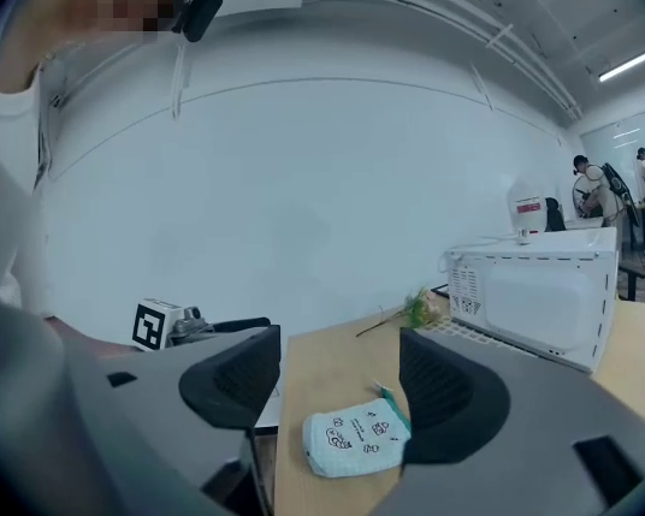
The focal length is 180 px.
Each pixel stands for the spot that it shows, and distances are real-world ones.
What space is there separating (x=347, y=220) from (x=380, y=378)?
0.69 m

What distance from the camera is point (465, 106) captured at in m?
0.94

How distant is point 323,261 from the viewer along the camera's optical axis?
0.89 meters

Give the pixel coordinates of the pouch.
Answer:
[356, 442]

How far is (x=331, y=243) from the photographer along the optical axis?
0.89m

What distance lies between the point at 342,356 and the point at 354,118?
117.3 centimetres

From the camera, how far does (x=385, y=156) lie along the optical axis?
0.89m

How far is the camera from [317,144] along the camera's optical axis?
2.796 feet

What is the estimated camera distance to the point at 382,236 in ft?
3.00

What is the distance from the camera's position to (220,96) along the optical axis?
30.31 inches

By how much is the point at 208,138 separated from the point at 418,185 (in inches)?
48.09

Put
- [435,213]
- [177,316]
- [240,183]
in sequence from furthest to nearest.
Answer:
[435,213] > [240,183] > [177,316]

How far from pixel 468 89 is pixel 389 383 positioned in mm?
2232

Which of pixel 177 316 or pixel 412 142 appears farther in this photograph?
pixel 412 142

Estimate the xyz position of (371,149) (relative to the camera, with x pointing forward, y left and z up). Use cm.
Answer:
(88.3, -26.8, 60.3)

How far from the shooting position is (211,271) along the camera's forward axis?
0.83 m

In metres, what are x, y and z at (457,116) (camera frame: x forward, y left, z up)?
(0.930, -1.039, 1.080)

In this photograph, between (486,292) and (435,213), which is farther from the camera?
(435,213)
